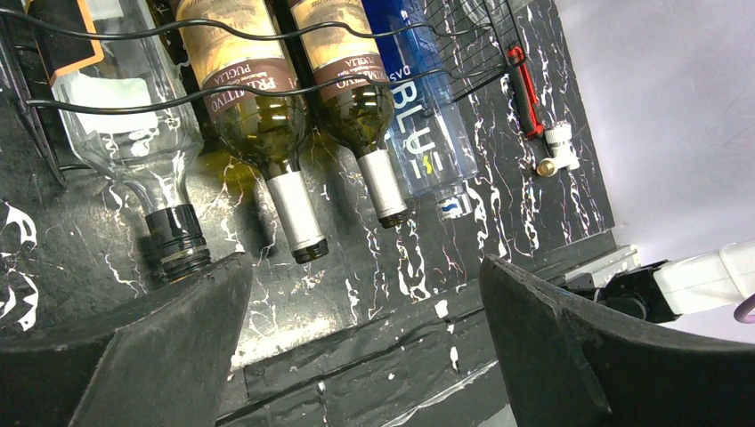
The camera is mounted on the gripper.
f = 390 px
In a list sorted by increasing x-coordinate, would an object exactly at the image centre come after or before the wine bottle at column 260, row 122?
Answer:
After.
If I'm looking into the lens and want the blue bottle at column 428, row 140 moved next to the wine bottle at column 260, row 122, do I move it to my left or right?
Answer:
Right.
